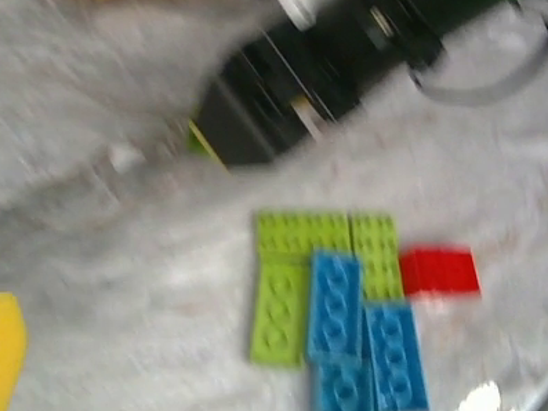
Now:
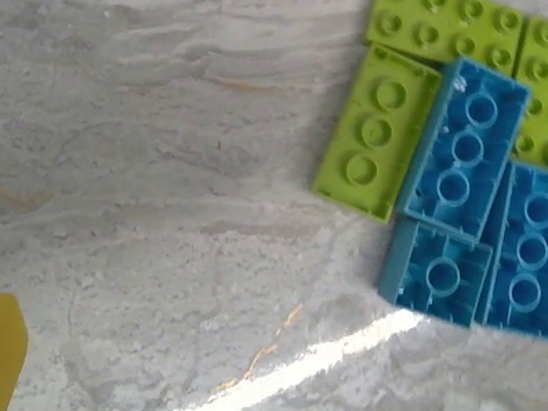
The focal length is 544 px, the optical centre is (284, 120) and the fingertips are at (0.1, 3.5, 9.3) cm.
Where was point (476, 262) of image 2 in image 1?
[364, 374]
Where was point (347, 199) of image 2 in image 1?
[273, 359]
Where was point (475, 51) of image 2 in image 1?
[324, 242]
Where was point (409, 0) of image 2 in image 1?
[276, 224]
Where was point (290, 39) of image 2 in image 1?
[212, 267]
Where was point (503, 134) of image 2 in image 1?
[354, 288]
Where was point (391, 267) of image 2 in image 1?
[314, 397]
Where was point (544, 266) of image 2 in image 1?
[406, 365]
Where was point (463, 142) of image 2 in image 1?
[332, 300]
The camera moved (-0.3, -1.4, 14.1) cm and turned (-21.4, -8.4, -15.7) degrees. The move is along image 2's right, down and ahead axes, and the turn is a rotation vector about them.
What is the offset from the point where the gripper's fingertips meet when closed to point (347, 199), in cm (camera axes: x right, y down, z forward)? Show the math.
In image 1: (273, 359)
Lens distortion: small
Without the rotation = (273, 359) rotated by (21.4, 8.4, 15.7) degrees = (318, 144)
Disparity in y = 144 - 199 = -55 px
Pixels from centre = 144 - 120 = 24 px
Depth = (focal length · move down - pixels from centre · move ahead) / disparity = (544 · (-1.4) - 24 · 14.1) / (-55) = (-761.6 - 338.4) / (-55) = -1100 / (-55) = 20.0 cm
Right of the camera = (x - centre x) · depth / focal length = (347 - 284) · 20.0 / 544 = 2.3 cm
Down from the camera = (y - centre y) · depth / focal length = (199 - 120) · 20.0 / 544 = 2.9 cm
From the fingertips = (right, down, depth) - fingertips = (2.3, 2.9, 20.0) - (0.1, 3.5, 9.3) = (2.2, -0.6, 10.7) cm
Is that point where the fingertips would close? no
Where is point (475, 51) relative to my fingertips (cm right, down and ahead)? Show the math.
In image 1: (324, 242)
Lens distortion: small
Without the rotation = (324, 242) rotated by (21.4, 8.4, 15.7) degrees = (397, 56)
Disparity in x = 397 - 475 = -78 px
Pixels from centre = 397 - 284 = 113 px
Depth = (focal length · move right - pixels from centre · move ahead) / disparity = (544 · (-0.3) - 113 · 14.1) / (-78) = (-163.2 - 1593.3) / (-78) = -1756.5 / (-78) = 22.5 cm
Right of the camera = (x - centre x) · depth / focal length = (475 - 284) · 22.5 / 544 = 7.9 cm
Down from the camera = (y - centre y) · depth / focal length = (51 - 120) · 22.5 / 544 = -2.9 cm
From the fingertips = (right, down, depth) - fingertips = (7.9, -2.9, 22.5) - (0.1, 3.5, 9.3) = (7.8, -6.4, 13.2) cm
Is that point where the fingertips would close? no
